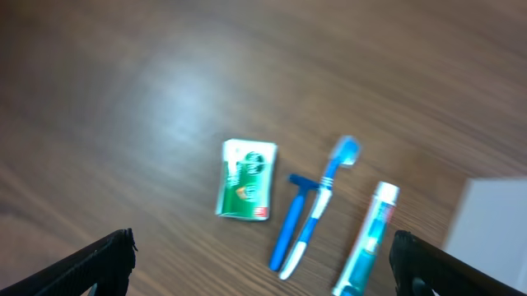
**Determine how far the end effector tips are from the toothbrush at 344,154. (Unit: centimeters) Digits only.**
25.5

